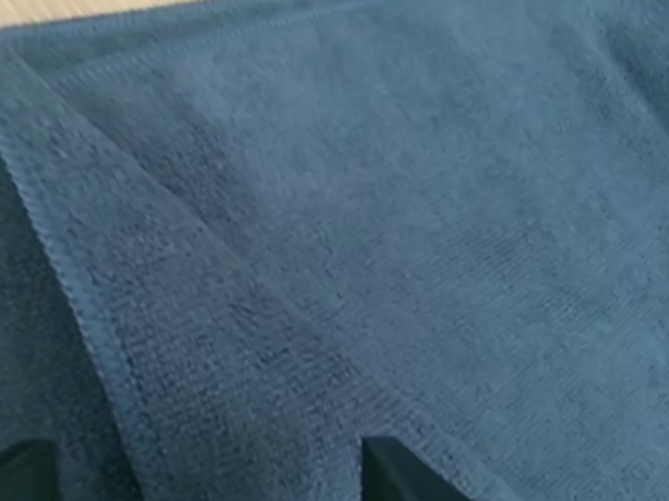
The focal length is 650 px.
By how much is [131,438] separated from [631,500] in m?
0.181

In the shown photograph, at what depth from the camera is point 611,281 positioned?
0.836 feet

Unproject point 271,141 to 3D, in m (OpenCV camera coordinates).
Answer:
(-0.019, -0.033, 0.197)

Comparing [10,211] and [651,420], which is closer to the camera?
[10,211]

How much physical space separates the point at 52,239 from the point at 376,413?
7.3cm

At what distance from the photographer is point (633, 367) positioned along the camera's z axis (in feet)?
0.800

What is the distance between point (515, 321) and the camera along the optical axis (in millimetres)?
222

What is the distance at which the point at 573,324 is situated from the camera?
23.5cm

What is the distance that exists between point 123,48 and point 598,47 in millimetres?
224

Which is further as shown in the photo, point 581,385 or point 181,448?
point 581,385

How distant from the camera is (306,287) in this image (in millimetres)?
185

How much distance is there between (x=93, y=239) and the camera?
11.3 cm

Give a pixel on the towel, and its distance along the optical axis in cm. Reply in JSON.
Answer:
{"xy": [434, 191], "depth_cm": 22.5}

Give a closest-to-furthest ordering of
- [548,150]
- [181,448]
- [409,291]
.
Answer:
[181,448] < [409,291] < [548,150]

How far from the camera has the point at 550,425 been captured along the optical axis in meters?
0.213

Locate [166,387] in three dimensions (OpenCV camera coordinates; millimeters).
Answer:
(-30, 25, 112)

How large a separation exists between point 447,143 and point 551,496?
0.123m

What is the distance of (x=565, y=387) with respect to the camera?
0.223 m
